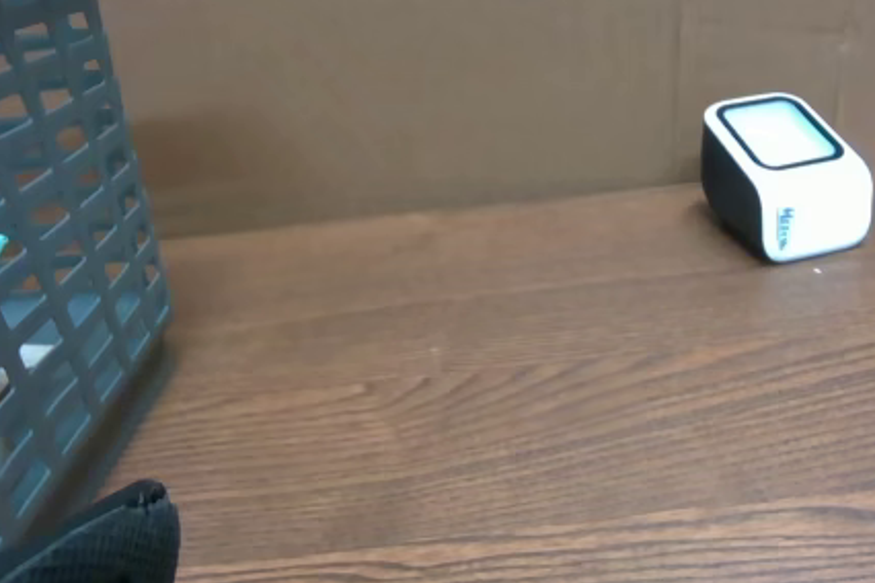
1. The basket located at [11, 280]: still ahead of the fingertips after they advance 22 centimetres in the direction they face? (Y/N)
N
2. Is the basket further left than the gripper is? (Y/N)
Y
